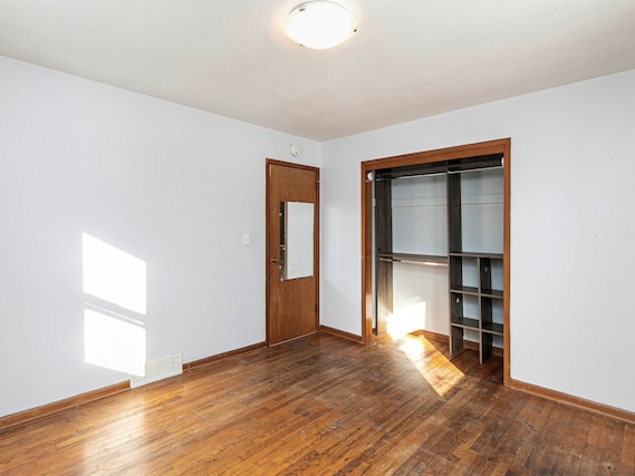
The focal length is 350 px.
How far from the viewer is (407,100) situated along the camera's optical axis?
3083mm

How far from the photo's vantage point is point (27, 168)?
8.12 ft

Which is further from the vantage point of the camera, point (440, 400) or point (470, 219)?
point (470, 219)

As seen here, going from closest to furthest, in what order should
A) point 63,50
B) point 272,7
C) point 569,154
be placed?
point 272,7, point 63,50, point 569,154

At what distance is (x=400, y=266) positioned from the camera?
185 inches

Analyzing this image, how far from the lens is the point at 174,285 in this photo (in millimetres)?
3266

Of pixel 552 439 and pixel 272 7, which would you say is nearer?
pixel 272 7

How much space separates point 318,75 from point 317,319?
10.1ft

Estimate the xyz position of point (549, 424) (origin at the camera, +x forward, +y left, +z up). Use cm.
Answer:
(245, -165, -133)

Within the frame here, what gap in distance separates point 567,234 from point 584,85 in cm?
116

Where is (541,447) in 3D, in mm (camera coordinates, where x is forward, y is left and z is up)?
(2192, -1430, -1338)

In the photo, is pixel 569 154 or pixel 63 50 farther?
pixel 569 154

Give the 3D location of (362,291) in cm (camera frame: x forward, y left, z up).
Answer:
(421, -55, -65)

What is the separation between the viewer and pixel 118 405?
273 centimetres

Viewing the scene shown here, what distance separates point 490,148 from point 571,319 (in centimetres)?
158

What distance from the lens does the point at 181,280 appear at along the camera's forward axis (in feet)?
10.9

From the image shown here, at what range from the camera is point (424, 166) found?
3990 millimetres

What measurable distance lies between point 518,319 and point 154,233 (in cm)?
330

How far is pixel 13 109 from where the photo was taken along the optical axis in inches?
95.2

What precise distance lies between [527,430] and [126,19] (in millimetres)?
3569

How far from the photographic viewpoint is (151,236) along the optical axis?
310 cm

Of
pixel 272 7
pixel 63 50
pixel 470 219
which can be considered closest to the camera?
pixel 272 7

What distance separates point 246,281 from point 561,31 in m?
3.33
